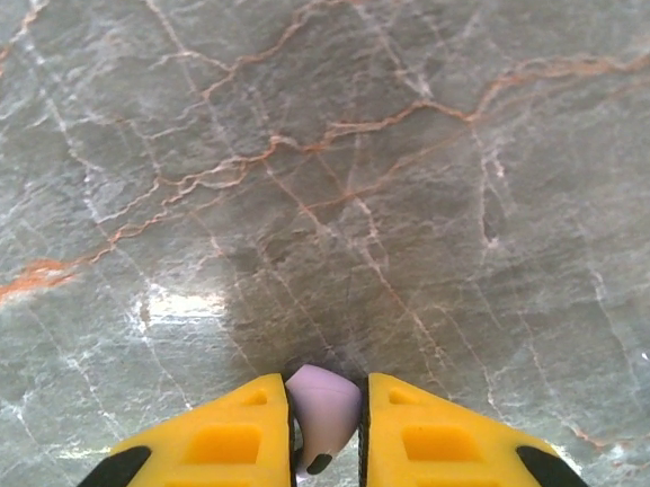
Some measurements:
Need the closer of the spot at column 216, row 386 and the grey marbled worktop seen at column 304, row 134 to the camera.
The grey marbled worktop seen at column 304, row 134

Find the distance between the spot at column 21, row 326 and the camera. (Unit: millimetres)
About 93mm

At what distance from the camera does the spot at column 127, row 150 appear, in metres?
About 0.078m

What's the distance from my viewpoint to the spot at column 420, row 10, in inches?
About 2.6in

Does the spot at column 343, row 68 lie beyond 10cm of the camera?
No

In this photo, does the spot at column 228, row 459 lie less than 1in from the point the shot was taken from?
No

